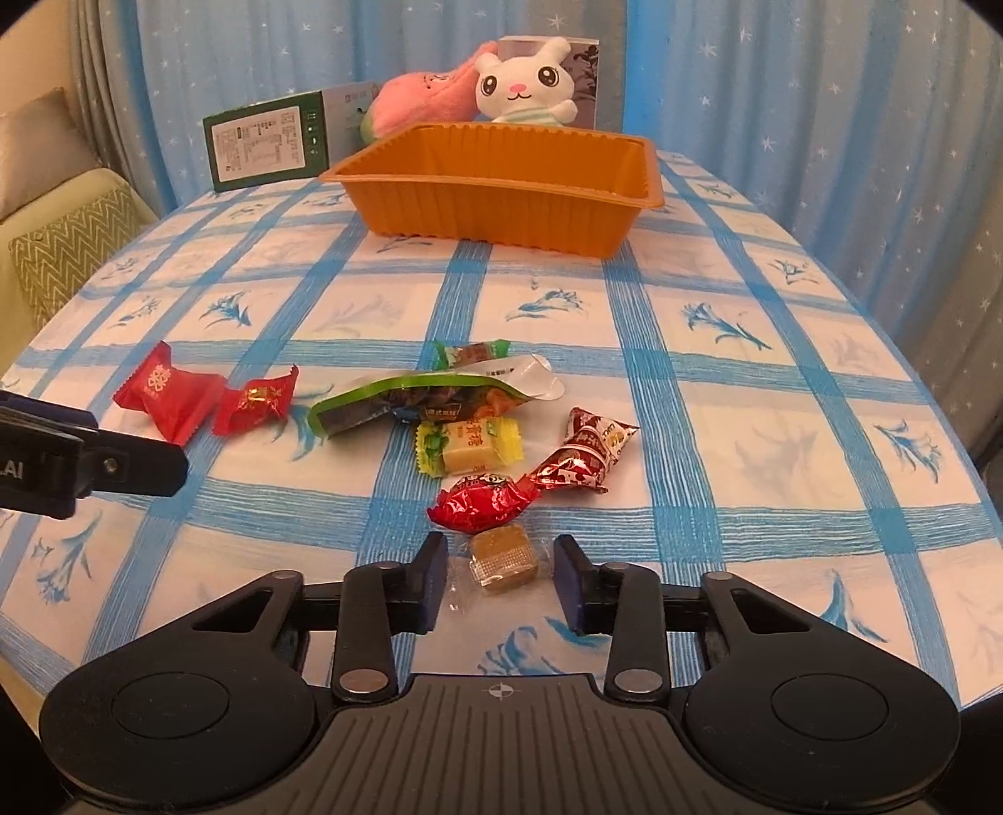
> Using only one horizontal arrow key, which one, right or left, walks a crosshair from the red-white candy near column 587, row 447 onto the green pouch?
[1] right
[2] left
[2]
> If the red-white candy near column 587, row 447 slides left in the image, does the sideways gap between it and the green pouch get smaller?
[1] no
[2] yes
[2]
